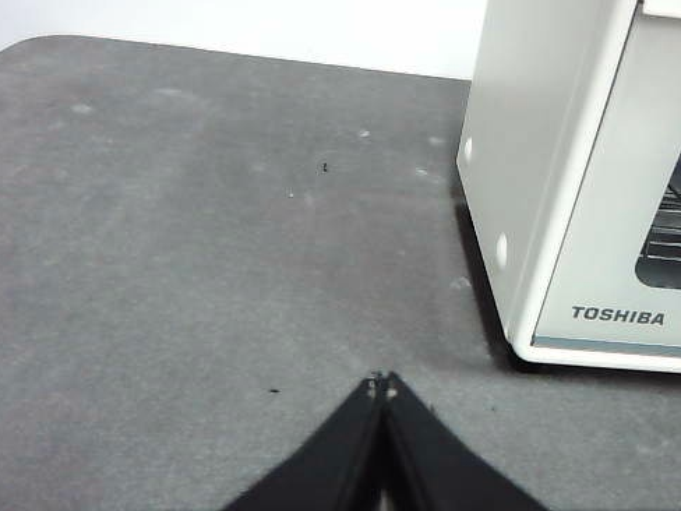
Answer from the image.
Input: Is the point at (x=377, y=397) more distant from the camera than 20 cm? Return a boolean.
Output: False
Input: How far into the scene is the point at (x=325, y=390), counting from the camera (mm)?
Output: Approximately 288 mm
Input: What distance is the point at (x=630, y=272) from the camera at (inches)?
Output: Approximately 9.9 in
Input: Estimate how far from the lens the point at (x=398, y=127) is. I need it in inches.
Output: Approximately 22.5 in
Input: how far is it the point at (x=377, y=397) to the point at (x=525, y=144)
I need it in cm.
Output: Approximately 19.4 cm
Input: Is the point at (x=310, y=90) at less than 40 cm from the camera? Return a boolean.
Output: False
